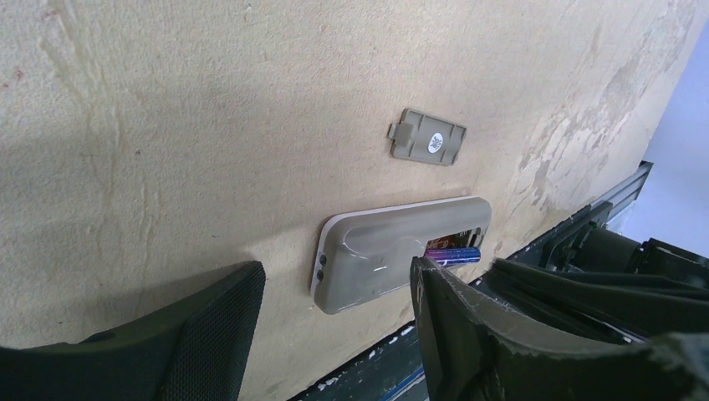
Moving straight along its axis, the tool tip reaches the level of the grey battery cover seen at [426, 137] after 6.8 centimeters.
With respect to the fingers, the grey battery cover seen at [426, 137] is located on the right.
